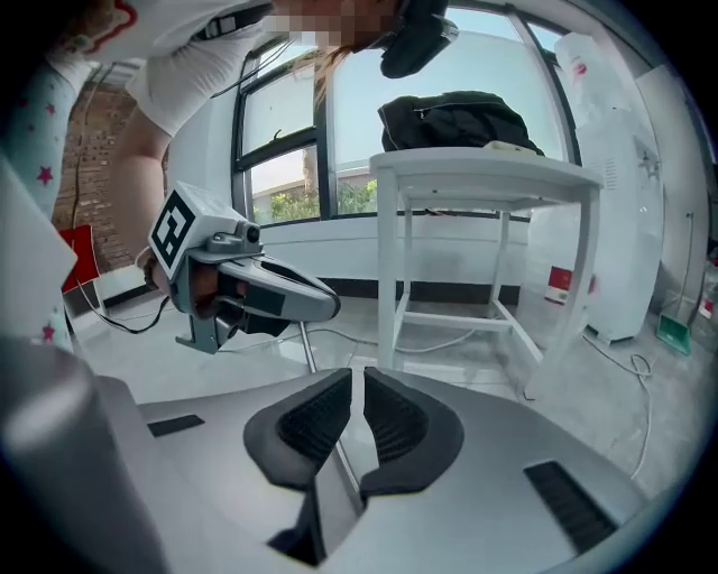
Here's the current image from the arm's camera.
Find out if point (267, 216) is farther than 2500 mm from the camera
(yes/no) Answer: No.
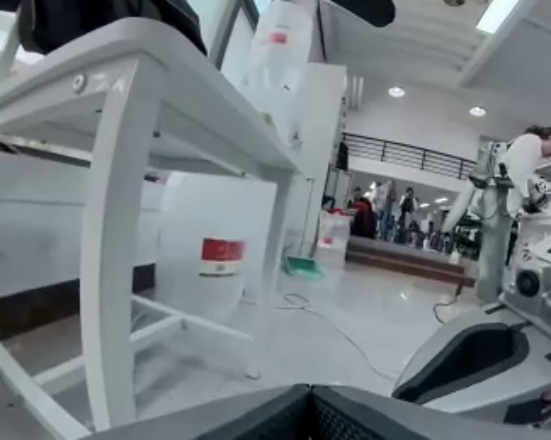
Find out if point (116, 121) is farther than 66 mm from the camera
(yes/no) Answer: Yes.
